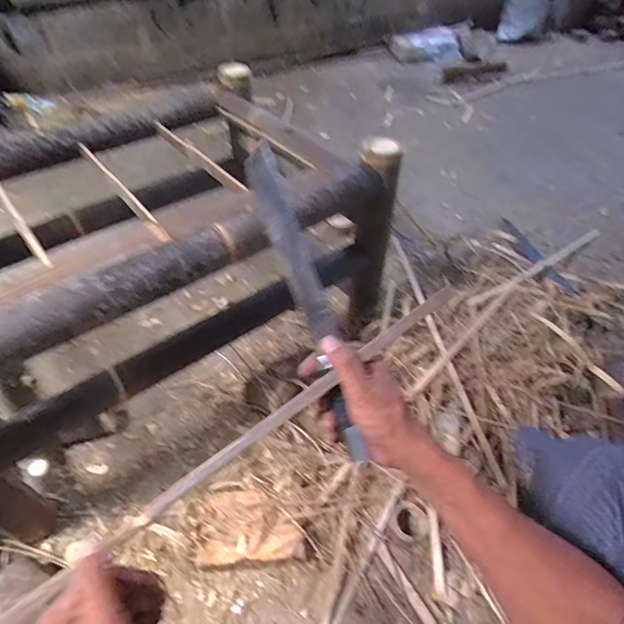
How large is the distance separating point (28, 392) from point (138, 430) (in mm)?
267

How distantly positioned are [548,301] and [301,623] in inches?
29.92

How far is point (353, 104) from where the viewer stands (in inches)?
68.75

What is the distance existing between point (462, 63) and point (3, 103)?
1.816 m

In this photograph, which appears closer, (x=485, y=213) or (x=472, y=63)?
(x=485, y=213)

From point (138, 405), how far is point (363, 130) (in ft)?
4.163

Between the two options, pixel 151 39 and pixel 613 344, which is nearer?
pixel 613 344

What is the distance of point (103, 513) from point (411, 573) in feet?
1.744

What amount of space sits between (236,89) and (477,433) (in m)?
0.865

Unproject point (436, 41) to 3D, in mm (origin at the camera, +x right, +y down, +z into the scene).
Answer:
(518, -1120, 1830)

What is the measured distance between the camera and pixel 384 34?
184.2 centimetres

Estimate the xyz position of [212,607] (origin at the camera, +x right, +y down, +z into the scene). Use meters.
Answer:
(-0.153, 0.455, 0.679)

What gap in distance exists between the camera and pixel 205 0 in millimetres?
1743

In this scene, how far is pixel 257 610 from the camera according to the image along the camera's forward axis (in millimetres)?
677

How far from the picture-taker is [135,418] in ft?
2.969

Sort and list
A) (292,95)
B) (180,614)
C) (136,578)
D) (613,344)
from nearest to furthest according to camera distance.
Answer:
(136,578), (180,614), (613,344), (292,95)

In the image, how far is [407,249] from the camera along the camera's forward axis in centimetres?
123.7

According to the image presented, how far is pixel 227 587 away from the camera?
2.290 feet

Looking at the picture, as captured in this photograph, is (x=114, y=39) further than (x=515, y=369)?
Yes

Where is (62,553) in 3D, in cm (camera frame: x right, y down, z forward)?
(-41.1, 39.7, 72.6)

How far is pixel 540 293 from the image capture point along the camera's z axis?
37.61 inches

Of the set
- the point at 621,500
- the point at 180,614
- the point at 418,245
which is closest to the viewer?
the point at 621,500

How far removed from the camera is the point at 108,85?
1871 millimetres
